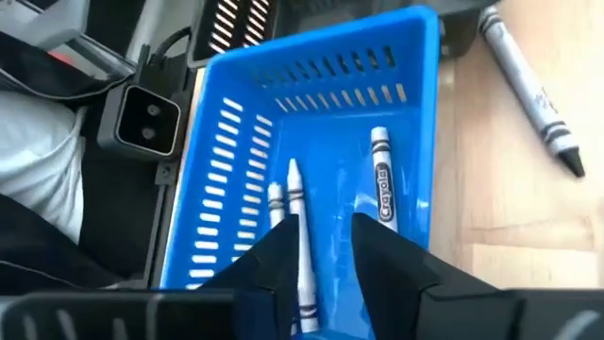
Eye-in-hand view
### How far laterally do the gripper fingers have to travel to be aligned with the blue tray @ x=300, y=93?
0.010 m left

### Should the end effector go left or right so it's aligned with the grey crayon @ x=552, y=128?
[a] right
[b] left
a

### How far must the jaws travel forward to reach the level of the blue tray?
[a] 0.076 m
[b] 0.049 m
a

### depth from camera for the grey crayon
[a] 0.049 m
[b] 0.031 m
[c] 0.122 m
[d] 0.077 m
c

